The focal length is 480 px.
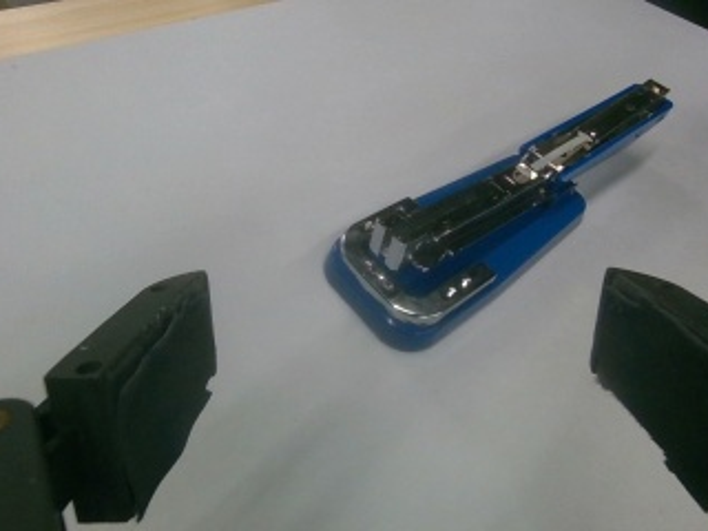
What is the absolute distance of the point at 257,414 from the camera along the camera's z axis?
162 millimetres

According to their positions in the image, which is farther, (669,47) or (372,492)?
(669,47)

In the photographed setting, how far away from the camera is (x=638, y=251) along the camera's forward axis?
23.7 centimetres

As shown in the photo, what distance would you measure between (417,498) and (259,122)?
0.197 metres

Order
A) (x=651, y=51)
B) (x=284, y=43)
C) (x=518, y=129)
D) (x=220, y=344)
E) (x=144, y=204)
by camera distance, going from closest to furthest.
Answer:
(x=220, y=344), (x=144, y=204), (x=518, y=129), (x=284, y=43), (x=651, y=51)

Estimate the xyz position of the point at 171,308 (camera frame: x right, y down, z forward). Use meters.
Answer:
(-0.031, 0.007, 0.081)

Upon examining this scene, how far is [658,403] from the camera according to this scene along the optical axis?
7.8cm

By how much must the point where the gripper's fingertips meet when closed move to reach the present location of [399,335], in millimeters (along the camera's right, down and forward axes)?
(7, 19, 67)

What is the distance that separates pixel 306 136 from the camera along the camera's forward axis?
0.256m

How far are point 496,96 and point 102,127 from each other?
23.1 cm

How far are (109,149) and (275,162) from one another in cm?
7.9

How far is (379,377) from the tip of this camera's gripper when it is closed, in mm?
71

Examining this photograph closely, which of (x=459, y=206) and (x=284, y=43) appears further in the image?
(x=284, y=43)

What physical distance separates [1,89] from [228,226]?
0.149m

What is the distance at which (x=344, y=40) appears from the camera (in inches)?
12.77

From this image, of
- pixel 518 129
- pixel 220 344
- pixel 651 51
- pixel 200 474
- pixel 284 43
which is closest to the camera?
pixel 200 474

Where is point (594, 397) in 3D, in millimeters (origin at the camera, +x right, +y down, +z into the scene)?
(92, 51, 183)

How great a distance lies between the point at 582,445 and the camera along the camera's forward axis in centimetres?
17.1

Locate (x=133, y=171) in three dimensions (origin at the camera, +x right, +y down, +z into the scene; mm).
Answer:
(-102, -44, 223)

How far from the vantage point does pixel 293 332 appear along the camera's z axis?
0.599ft

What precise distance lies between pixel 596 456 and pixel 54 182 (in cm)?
24.6

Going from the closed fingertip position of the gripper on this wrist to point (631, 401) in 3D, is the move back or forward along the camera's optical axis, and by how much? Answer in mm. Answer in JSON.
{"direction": "back", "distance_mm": 30}

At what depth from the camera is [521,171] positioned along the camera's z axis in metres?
0.211

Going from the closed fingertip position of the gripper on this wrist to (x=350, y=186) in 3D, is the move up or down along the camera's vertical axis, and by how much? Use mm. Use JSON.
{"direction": "up", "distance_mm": 46}

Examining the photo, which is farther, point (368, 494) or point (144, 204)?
point (144, 204)

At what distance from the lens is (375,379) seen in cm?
17.5

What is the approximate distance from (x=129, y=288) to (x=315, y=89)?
163 mm
